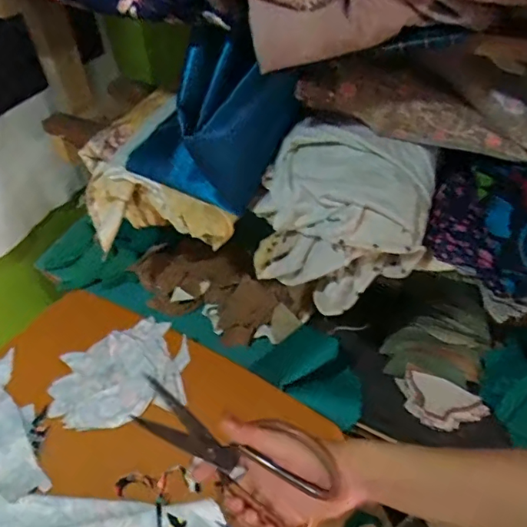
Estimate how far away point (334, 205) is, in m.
0.511
